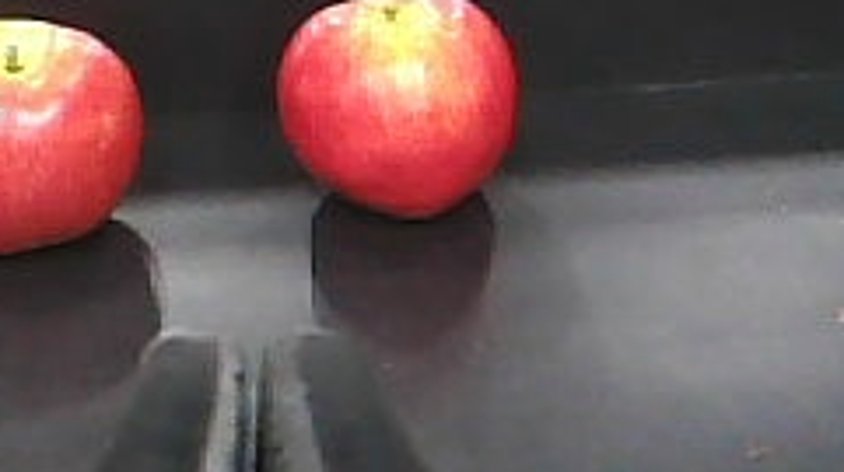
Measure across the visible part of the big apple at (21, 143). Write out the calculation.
Physical size ≈ 9.6 cm
Endpoints: (21, 19), (21, 249)
Apparent size = 249 − 19 = 230 px
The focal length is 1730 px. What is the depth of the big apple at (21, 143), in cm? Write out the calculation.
Depth = focal length × physical size / apparent size = 1730 × 9.6 / 230 = 72.2 cm
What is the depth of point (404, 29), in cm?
69.4
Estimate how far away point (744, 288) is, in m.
0.646
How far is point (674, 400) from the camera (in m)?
0.583
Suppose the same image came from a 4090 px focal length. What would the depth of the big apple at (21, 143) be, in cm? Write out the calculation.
Depth = focal length × physical size / apparent size = 4090 × 9.6 / 230 = 170.7 cm
